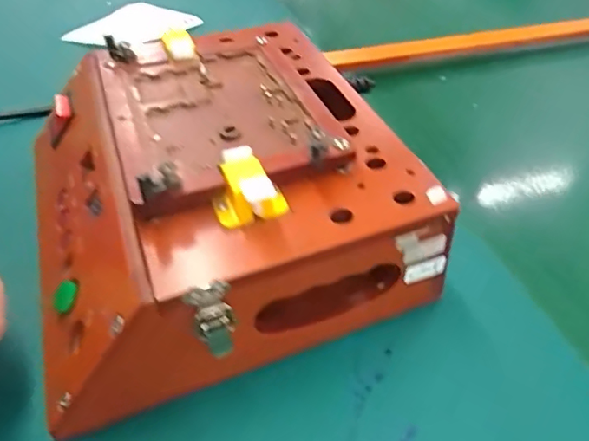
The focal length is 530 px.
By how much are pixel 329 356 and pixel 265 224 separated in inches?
3.27

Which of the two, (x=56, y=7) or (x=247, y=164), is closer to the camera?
(x=247, y=164)

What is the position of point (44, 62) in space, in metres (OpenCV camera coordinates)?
(-0.684, -0.440, 1.591)

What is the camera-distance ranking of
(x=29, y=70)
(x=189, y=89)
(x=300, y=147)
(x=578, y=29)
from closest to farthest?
1. (x=300, y=147)
2. (x=189, y=89)
3. (x=578, y=29)
4. (x=29, y=70)

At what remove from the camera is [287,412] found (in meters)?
0.269

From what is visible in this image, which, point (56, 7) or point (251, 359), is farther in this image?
point (56, 7)

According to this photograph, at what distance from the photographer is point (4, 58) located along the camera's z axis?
5.067ft

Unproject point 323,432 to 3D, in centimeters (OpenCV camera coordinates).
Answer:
(1.5, 10.5, 26.0)

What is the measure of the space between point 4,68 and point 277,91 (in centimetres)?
145.9

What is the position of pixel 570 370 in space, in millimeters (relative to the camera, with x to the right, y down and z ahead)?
(150, 82, 268)

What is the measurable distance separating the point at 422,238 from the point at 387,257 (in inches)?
0.84

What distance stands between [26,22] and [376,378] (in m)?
1.626

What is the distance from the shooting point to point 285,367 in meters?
0.284

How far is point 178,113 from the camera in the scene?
0.320 m

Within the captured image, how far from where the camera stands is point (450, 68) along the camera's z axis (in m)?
0.554

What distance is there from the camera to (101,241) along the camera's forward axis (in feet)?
0.928

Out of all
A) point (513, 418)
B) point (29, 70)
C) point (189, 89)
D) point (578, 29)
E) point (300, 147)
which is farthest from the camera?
point (29, 70)

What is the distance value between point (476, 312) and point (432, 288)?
34 millimetres

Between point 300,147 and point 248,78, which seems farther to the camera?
point 248,78

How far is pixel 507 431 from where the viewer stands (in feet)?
0.805

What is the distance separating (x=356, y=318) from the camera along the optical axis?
28.9 cm

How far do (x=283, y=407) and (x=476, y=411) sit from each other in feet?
0.324

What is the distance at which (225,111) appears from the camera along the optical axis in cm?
31.7
